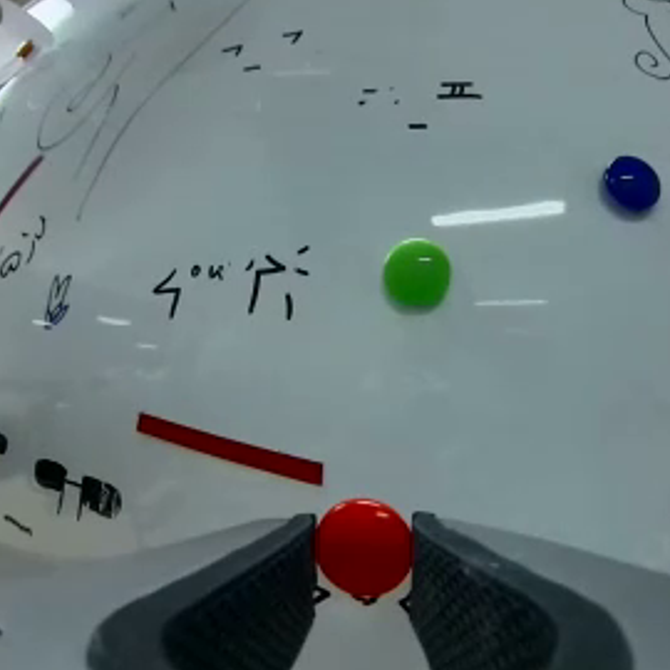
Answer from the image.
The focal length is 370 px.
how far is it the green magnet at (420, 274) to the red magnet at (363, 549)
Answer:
10.8 cm
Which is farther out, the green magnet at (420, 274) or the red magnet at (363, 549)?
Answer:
the green magnet
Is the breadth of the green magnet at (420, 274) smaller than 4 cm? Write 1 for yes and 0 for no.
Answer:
1
